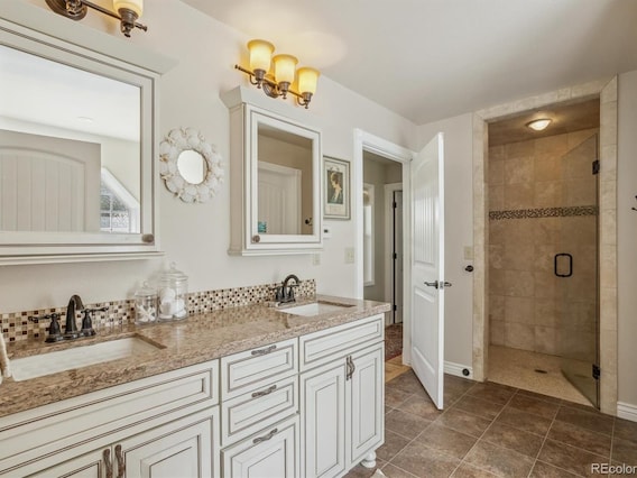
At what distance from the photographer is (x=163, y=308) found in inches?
59.1

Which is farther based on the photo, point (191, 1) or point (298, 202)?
point (298, 202)

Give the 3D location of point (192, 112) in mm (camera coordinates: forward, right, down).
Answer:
(1672, -626, -624)

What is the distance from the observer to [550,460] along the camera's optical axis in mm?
1987

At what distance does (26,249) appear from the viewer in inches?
42.9

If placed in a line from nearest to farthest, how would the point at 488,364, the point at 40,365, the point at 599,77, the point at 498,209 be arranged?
the point at 40,365 < the point at 599,77 < the point at 488,364 < the point at 498,209

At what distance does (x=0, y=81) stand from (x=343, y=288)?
2.11 meters

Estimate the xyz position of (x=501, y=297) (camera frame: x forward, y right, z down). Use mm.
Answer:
(4250, 2213, 714)

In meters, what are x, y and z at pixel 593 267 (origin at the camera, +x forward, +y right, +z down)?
(3.08, 2.39, 0.25)

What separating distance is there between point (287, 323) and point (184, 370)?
53cm

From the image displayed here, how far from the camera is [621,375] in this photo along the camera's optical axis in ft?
8.15

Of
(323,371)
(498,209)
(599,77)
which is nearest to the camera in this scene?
(323,371)

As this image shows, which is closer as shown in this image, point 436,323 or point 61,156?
point 61,156

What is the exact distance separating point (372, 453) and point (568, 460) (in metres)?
1.10

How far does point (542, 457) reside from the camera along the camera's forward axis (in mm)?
2016

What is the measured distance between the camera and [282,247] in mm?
1913

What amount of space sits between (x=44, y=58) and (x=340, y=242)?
1899 mm

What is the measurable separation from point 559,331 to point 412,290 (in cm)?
188

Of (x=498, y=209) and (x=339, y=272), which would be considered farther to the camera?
(x=498, y=209)

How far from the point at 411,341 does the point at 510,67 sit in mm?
2381

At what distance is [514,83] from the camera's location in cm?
258

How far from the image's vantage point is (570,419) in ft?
8.04

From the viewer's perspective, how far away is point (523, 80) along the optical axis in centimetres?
253
